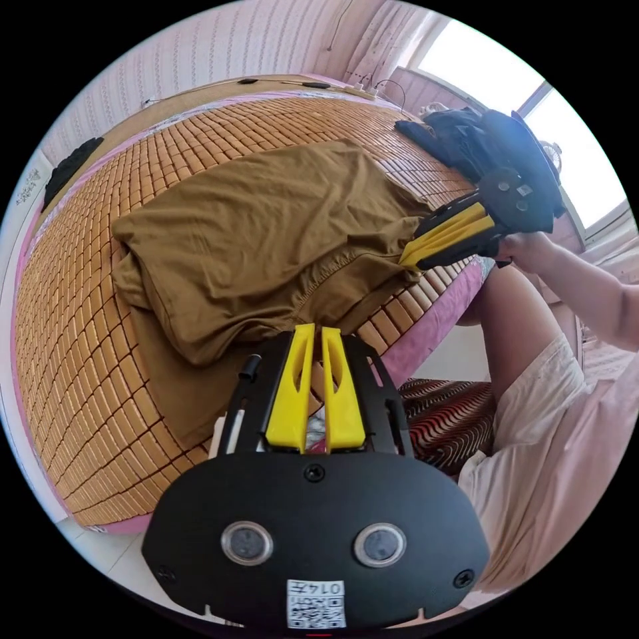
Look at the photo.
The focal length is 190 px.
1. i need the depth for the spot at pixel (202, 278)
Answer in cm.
16.7
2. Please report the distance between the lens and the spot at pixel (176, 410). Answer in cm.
13.3
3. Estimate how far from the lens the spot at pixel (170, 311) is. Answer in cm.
14.8
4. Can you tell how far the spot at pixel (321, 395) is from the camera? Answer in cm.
17.1
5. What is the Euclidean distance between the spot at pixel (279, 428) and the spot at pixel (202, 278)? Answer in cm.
17.4
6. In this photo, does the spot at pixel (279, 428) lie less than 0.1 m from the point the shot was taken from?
Yes
